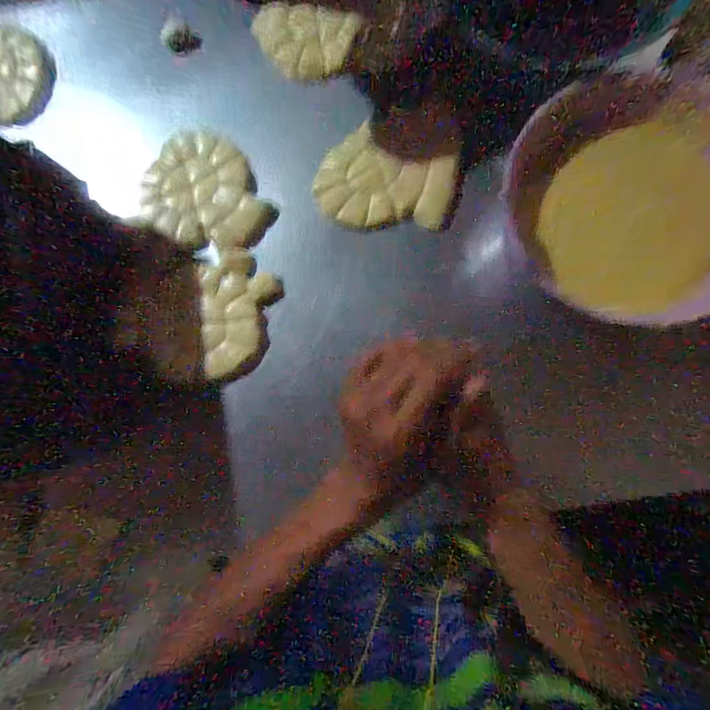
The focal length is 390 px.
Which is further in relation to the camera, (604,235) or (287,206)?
(287,206)

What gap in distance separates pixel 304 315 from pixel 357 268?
10.3cm

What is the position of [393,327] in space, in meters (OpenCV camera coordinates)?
(0.055, -0.039, 0.555)

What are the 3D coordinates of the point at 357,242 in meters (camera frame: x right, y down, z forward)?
(0.004, -0.162, 0.559)

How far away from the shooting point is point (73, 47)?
606 mm

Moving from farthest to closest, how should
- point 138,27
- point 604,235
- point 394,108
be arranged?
point 138,27 → point 394,108 → point 604,235

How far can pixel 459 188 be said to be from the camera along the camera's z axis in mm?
529

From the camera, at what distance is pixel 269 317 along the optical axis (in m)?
0.558

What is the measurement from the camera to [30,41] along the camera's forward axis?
0.609 metres

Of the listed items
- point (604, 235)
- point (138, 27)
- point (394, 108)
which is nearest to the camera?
point (604, 235)

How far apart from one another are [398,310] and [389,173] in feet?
0.623

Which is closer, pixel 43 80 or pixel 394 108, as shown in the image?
pixel 394 108

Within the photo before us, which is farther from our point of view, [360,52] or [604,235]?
[360,52]

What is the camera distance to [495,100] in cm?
49.6

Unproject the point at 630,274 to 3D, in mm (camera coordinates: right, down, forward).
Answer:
(336, -98, 474)

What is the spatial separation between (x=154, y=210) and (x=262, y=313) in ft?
0.702

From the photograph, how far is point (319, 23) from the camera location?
565mm

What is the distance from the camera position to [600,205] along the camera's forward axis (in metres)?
0.484

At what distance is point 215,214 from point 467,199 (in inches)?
13.99

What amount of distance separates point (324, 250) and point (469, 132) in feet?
0.811

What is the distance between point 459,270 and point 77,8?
714mm

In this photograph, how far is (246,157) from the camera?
0.573 metres

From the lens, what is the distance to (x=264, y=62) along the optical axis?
58.5cm
